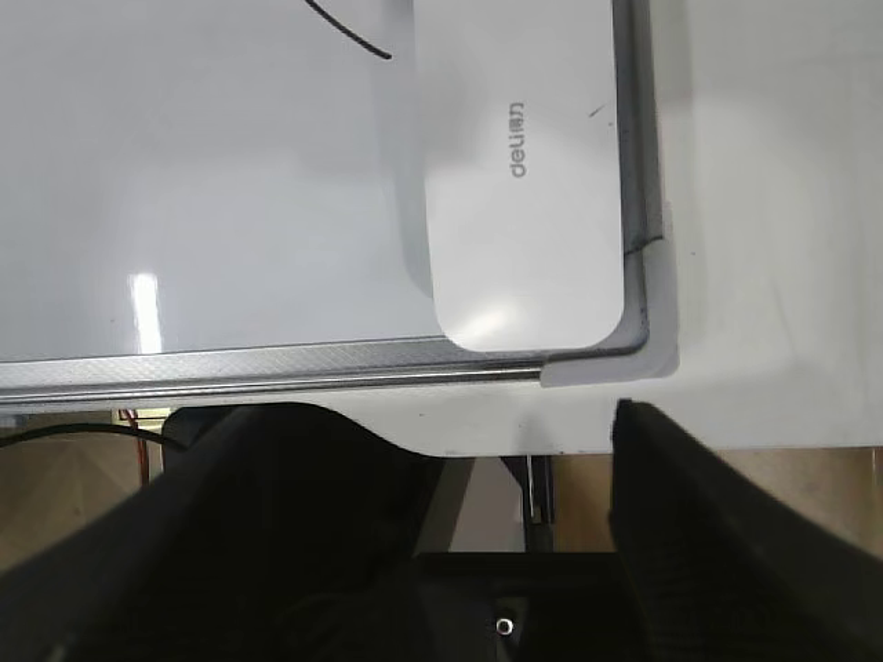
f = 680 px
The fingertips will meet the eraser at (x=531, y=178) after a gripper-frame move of 1.2 inches right, 0.9 inches up and 4.1 inches forward.
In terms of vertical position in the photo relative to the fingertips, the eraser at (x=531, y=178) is further up.
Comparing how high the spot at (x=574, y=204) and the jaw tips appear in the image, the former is higher.
